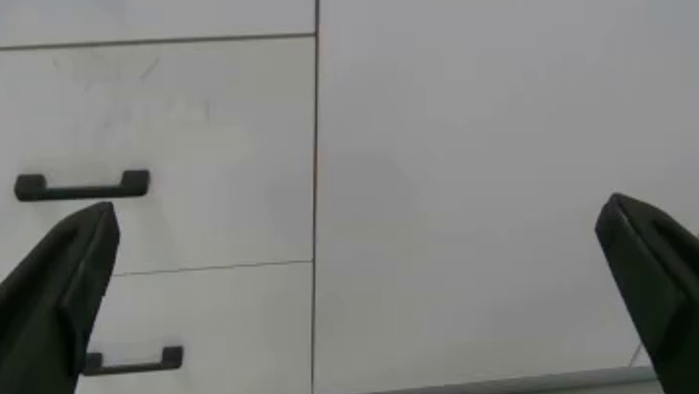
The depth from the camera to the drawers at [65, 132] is 47.8 cm.
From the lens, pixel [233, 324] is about 62.1 cm away.
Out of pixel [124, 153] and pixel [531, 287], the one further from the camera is pixel [531, 287].
